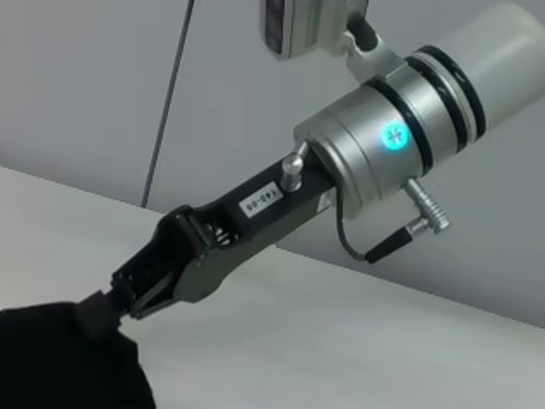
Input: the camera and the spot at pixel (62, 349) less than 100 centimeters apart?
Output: yes
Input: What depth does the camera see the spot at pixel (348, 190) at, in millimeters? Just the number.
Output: 490
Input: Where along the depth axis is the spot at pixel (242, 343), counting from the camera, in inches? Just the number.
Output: 25.0
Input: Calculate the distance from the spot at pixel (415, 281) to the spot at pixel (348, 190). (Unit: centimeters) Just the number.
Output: 37.4
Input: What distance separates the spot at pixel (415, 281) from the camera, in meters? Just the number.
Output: 0.848
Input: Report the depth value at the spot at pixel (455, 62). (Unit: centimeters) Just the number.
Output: 50.9
